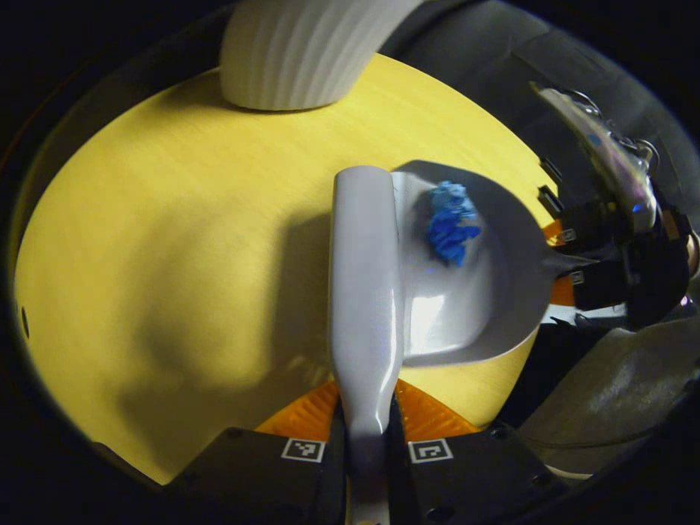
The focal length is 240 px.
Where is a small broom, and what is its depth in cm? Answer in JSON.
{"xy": [364, 283], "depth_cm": 10.0}
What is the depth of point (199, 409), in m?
0.121
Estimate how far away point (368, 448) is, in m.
0.079
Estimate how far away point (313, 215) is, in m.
0.190
